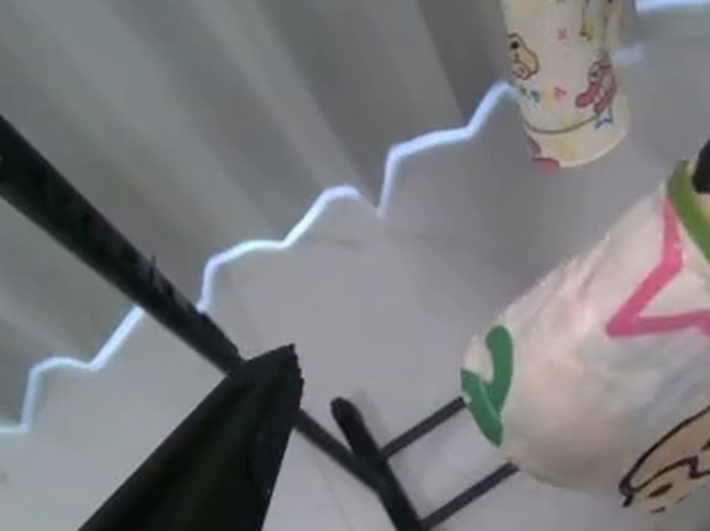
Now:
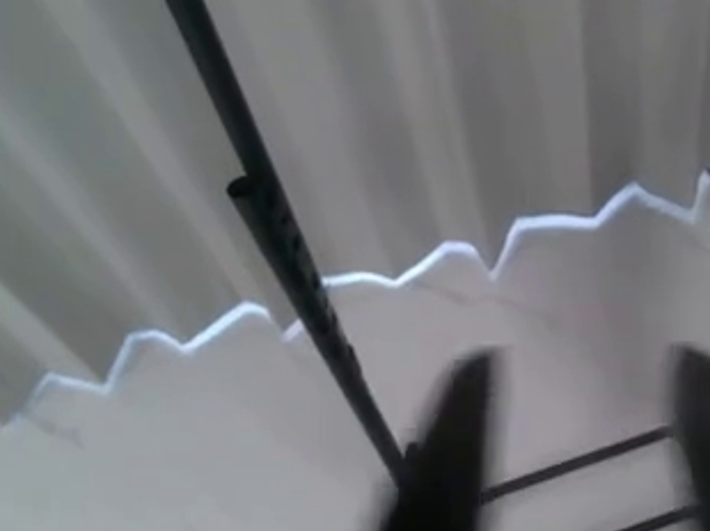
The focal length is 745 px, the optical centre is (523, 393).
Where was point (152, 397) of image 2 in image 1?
[71, 422]
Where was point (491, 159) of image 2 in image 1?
[341, 92]
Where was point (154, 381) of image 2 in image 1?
[68, 407]
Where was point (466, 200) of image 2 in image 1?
[329, 142]
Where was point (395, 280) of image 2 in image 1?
[283, 241]
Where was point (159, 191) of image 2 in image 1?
[3, 212]
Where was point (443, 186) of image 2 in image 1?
[301, 134]
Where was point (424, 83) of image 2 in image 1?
[243, 29]
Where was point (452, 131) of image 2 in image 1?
[289, 73]
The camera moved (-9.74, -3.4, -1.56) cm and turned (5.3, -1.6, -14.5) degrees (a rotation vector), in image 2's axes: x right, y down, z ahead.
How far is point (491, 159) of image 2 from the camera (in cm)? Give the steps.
In image 1: (341, 92)
Lens distortion: small
Without the rotation = (341, 92) rotated by (-5.3, 1.6, 14.5) degrees = (438, 139)
Shift in x = 438 - 491 = -53 px
Pixels from centre = 438 - 523 = -85 px
Depth = (focal length × move right - pixels from centre × move ahead) / shift = (745 × (-9.74) - (-85) × (-1.56)) / (-53) = (-7256.3 - 132.6) / (-53) = -7388.9 / (-53) = 139.4 cm
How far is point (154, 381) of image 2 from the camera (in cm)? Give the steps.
In image 1: (68, 407)
Lens distortion: small
Without the rotation = (68, 407) rotated by (-5.3, 1.6, 14.5) degrees = (99, 365)
Shift in x = 99 - 154 = -55 px
Pixels from centre = 99 - 523 = -424 px
Depth = (focal length × move right - pixels from centre × move ahead) / shift = (745 × (-9.74) - (-424) × (-1.56)) / (-55) = (-7256.3 - 661.44) / (-55) = -7917.74 / (-55) = 144.0 cm
